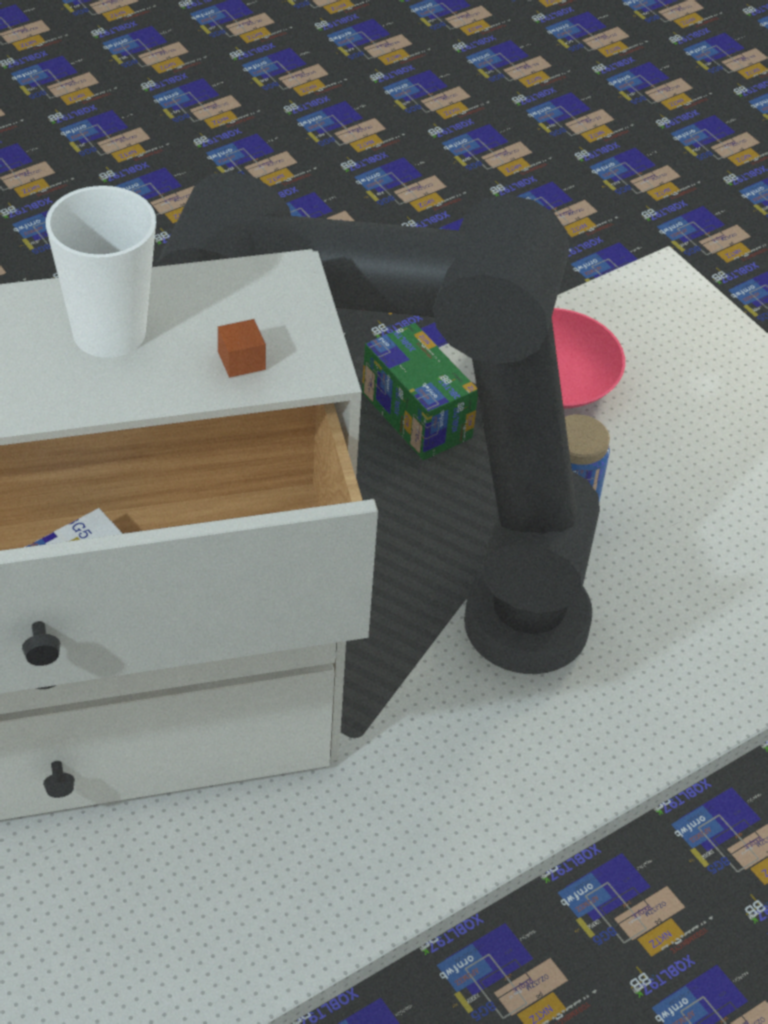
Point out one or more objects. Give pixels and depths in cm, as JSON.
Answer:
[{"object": "cup", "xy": [104, 280], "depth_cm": 138.2}, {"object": "block", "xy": [241, 348], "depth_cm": 142.6}]

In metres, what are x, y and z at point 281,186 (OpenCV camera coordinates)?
(-0.203, -0.644, 3.791)

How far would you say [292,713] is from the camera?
171.8cm

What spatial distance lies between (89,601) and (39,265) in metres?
2.324

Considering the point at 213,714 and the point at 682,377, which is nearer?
the point at 213,714

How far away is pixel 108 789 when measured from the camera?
1742 millimetres

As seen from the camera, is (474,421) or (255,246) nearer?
(255,246)

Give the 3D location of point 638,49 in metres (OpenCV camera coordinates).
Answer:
(0.552, -1.004, 4.159)

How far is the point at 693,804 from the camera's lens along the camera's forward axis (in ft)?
9.474

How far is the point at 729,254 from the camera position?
3727 mm

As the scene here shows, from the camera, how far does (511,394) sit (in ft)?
5.404

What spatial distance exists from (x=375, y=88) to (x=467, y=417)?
2108mm

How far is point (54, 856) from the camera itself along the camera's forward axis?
1.729 meters

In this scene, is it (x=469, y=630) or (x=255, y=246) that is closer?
(x=255, y=246)

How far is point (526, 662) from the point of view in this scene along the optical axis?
187.2 centimetres

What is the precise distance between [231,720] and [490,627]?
308 millimetres

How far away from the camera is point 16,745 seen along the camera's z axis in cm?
165.9

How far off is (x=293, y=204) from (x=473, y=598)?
199.3 cm
